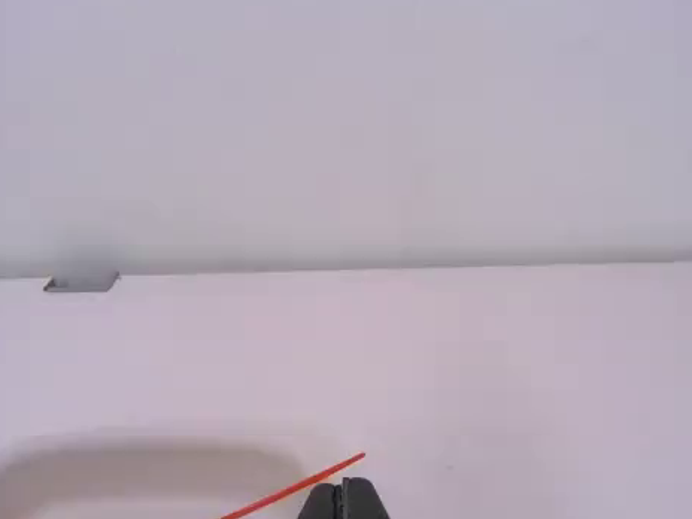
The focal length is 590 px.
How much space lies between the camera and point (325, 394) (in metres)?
0.41

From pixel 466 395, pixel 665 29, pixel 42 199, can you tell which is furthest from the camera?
pixel 42 199

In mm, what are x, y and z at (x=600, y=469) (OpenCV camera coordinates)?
(155, 128, 348)

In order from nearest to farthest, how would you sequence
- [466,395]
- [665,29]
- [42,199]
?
1. [466,395]
2. [665,29]
3. [42,199]

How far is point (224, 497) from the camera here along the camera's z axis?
0.32 metres

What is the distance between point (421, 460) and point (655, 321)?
0.882 feet

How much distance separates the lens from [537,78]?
0.53m

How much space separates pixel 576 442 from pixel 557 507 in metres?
0.06

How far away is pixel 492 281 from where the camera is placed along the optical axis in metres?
0.56

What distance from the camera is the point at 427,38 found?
1.698 feet

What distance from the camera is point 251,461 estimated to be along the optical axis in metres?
0.32

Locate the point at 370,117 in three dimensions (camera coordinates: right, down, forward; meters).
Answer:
(0.022, -0.129, 0.545)

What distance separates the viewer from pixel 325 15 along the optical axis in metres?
0.51

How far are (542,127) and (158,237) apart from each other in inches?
15.15

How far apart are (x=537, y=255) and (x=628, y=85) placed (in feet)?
0.58

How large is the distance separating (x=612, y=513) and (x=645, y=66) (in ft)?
1.30

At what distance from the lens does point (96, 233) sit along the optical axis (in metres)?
0.58

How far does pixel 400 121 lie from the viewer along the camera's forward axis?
1.796 feet

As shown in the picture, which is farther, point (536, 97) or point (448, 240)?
point (448, 240)

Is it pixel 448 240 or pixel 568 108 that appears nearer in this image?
pixel 568 108

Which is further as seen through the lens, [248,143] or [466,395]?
[248,143]

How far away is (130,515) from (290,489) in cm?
9.5

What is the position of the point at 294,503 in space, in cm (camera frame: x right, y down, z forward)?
(-2.8, 13.2, 30.9)
